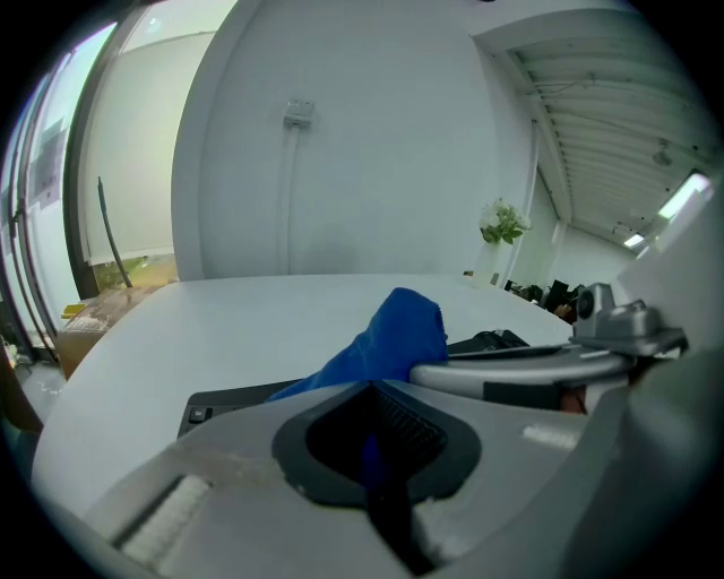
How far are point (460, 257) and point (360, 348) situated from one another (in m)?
1.032

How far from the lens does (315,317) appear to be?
0.278 metres

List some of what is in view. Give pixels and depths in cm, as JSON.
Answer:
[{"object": "vase", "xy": [487, 265], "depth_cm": 52.2}]

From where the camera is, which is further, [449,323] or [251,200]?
[251,200]

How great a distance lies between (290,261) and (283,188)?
0.783ft

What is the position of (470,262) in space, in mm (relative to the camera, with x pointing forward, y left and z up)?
(1010, -672, 198)

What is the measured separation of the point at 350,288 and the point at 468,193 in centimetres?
88.6

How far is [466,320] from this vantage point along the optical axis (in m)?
0.328

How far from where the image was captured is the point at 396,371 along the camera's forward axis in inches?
4.36

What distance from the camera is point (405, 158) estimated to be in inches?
22.21

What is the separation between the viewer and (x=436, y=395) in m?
0.079

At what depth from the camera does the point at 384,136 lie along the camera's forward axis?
492mm

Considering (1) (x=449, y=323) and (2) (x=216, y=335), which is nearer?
(2) (x=216, y=335)

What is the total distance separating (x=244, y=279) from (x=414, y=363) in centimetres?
45.0

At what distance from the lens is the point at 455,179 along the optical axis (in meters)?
0.703

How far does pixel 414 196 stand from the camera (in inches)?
25.61

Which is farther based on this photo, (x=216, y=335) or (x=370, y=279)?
(x=370, y=279)

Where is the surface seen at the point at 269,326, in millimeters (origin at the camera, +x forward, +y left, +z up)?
(236, 148, -50)
